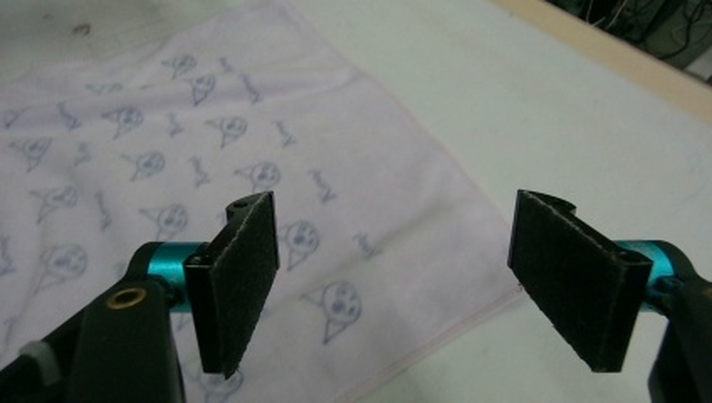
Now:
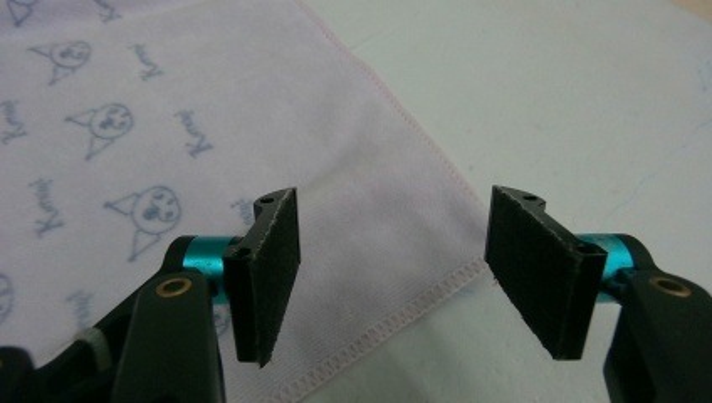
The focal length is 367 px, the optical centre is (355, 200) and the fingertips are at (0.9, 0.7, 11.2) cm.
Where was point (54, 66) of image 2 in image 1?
[223, 134]
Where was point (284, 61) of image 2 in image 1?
[382, 137]
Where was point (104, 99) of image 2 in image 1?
[259, 159]
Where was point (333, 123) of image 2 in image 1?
[420, 183]
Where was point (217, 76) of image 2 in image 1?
[335, 146]
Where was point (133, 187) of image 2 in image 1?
[285, 221]
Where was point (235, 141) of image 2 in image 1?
[352, 193]
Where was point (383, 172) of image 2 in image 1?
[458, 219]
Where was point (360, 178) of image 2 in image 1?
[442, 223]
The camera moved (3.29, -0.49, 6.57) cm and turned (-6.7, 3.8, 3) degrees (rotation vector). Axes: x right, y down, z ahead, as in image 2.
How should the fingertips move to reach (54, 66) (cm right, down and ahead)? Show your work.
In image 1: (223, 134)
Lens distortion: small
Corrected for the turn = (223, 134) rotated by (6.7, -3.8, -3) degrees = (186, 94)
Parallax in x = 186 − 54 = 132 px
Pixels from centre = 186 − 355 = -169 px
Depth = (focal length × move right − pixels from centre × move ahead) / parallax = (367 × 3.29 − (-169) × 6.57) / 132 = (1207.43 − (-1110.33)) / 132 = 2317.76 / 132 = 17.6 cm
Right of the camera ≈ -14.6 cm
Down from the camera ≈ -6.5 cm
From the fingertips = (right, down, depth) − fingertips = (-14.6, -6.5, 17.6) − (0.9, 0.7, 11.2) = (-15.5, -7.2, 6.4) cm
If I closed now, would that point be between the fingertips? no
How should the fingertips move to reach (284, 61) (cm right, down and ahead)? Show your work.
In image 1: (382, 137)
Lens distortion: small
Corrected for the turn = (382, 137) rotated by (6.7, -3.8, -3) degrees = (353, 91)
Parallax in x = 353 − 284 = 69 px
Pixels from centre = 353 − 355 = -2 px
Depth = (focal length × move right − pixels from centre × move ahead) / parallax = (367 × 3.29 − (-2) × 6.57) / 69 = (1207.43 − (-13.14)) / 69 = 1220.57 / 69 = 17.7 cm
Right of the camera = (x − centre x) × depth / focal length = (284 − 355) × 17.7 / 367 = -3.4 cm
Down from the camera = (y − centre y) × depth / focal length = (61 − 200) × 17.7 / 367 = -6.7 cm
From the fingertips = (right, down, depth) − fingertips = (-3.4, -6.7, 17.7) − (0.9, 0.7, 11.2) = (-4.3, -7.4, 6.5) cm
If I closed now, would that point be between the fingertips? no
